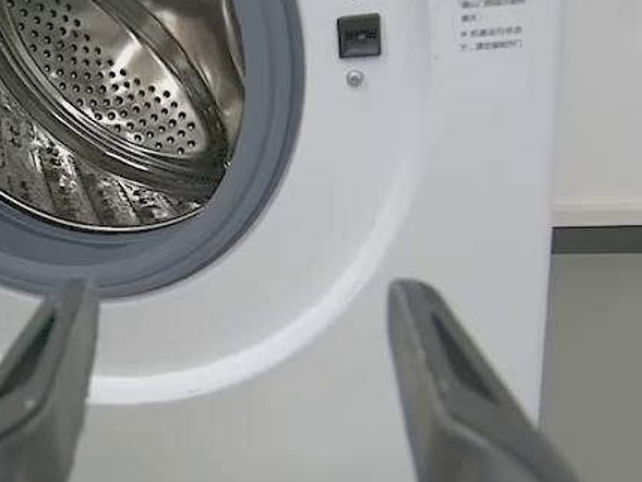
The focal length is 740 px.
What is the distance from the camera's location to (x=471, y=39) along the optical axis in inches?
14.94

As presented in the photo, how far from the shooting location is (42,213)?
1.911 feet

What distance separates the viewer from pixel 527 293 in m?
0.448

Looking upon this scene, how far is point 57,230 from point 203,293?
0.489 ft

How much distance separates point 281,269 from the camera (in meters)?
0.483

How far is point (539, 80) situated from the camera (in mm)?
385

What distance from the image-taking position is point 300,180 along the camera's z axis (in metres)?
0.452

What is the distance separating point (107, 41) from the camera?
0.817 metres

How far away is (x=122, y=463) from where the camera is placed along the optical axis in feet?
1.881

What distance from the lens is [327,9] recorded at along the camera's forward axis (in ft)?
1.314

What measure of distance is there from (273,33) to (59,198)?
1.463 feet

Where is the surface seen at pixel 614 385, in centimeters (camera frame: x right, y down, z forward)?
(32.1, 16.1, 86.6)

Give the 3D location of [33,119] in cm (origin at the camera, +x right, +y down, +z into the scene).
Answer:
(-33.1, -14.0, 82.4)

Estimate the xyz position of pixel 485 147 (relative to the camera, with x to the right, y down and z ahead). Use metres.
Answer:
(0.084, -0.049, 0.406)

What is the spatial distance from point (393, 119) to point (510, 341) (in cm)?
15.4

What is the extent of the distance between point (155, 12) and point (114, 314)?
41.0 cm

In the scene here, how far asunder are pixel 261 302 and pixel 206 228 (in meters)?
0.064

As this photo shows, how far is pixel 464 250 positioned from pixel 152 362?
0.242m
